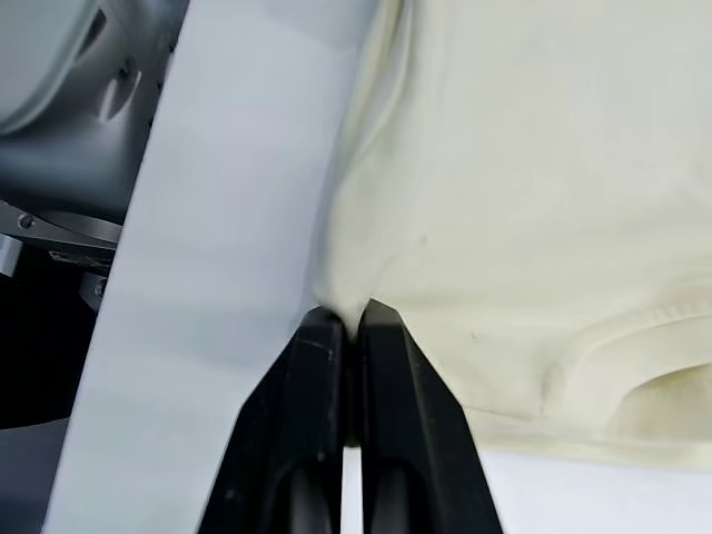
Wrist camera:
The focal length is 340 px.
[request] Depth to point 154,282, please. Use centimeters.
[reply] Around 12.7 cm
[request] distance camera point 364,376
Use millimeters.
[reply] Around 65 mm
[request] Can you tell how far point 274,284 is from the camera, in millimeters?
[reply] Around 126 mm
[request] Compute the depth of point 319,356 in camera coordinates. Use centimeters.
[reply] Around 6.7 cm
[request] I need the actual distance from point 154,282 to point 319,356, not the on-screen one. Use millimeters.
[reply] Around 93 mm
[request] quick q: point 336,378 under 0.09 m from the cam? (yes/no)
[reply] Yes
